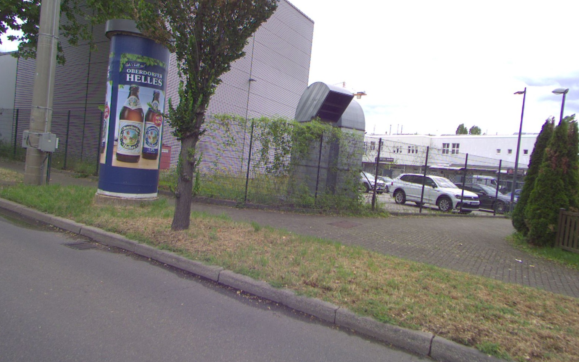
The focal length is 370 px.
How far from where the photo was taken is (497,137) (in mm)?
65280

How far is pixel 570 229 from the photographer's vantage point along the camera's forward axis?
9.22 metres

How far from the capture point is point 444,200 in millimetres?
16990

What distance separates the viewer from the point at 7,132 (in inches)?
767

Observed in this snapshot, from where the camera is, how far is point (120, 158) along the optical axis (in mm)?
8608

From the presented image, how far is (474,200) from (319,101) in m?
9.15

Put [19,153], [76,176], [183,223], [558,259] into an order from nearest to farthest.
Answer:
[183,223] → [558,259] → [76,176] → [19,153]

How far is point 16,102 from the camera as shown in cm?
2559

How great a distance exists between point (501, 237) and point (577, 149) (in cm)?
329

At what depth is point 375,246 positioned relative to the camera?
7.98m

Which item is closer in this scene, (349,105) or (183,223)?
(183,223)

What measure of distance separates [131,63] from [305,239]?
5.58 metres

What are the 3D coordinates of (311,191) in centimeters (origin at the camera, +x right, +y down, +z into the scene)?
(76, 35, 1289)

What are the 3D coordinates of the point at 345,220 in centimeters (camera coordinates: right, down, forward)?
(173, 117, 1135)

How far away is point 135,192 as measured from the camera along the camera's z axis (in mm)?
8761

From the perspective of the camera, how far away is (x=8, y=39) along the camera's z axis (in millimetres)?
13651

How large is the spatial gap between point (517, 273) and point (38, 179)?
1219cm

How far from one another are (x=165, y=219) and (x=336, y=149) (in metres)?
6.39

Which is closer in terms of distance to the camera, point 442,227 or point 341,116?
point 442,227

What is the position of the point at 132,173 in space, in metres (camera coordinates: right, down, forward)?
(-3.68, -0.16, 8.71)

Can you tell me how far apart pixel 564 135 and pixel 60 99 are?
975 inches

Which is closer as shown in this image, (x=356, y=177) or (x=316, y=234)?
(x=316, y=234)

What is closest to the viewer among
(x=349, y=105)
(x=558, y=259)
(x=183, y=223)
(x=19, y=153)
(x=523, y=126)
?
(x=183, y=223)
